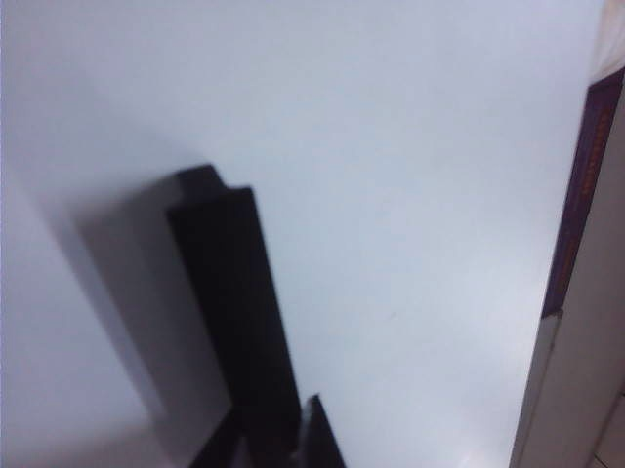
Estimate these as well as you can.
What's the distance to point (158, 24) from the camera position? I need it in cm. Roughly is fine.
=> About 9 centimetres from the camera.
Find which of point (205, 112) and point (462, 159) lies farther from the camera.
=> It would be point (462, 159).
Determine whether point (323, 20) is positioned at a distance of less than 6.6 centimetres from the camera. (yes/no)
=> No
